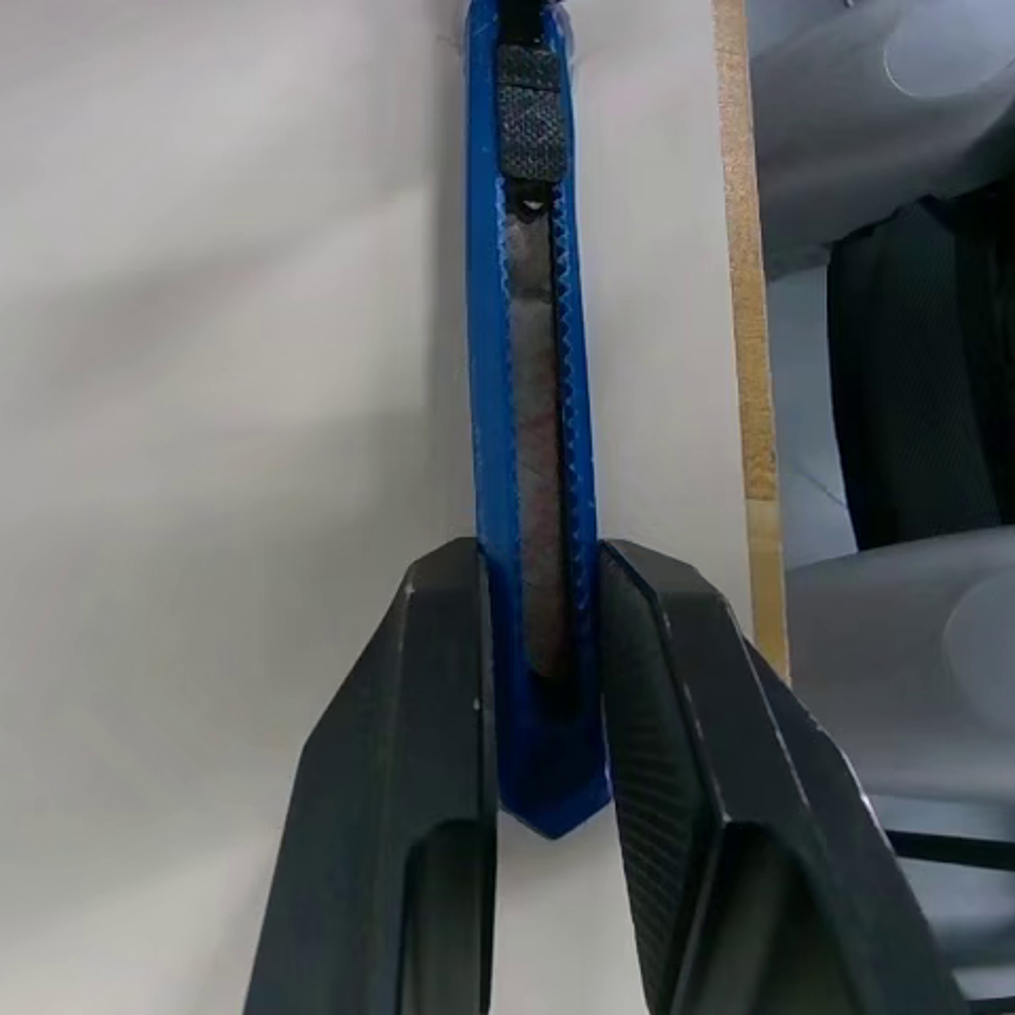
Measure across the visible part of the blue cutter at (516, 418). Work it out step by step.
Real size: about 1.5 cm
Endpoints: (473, 421), (589, 415)
Size in the image = sqrt((589 - 473)^2 + (421 - 415)^2) = 116 px
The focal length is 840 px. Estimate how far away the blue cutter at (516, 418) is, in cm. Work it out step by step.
Depth = focal length * real size / size in the image = 840 * 1.5 / 116 = 10.9 cm
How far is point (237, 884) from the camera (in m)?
0.100
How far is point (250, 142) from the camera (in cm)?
12.4
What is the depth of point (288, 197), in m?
0.122
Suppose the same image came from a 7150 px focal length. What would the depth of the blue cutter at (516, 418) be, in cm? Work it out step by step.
Depth = focal length * real size / size in the image = 7150 * 1.5 / 116 = 92.5 cm
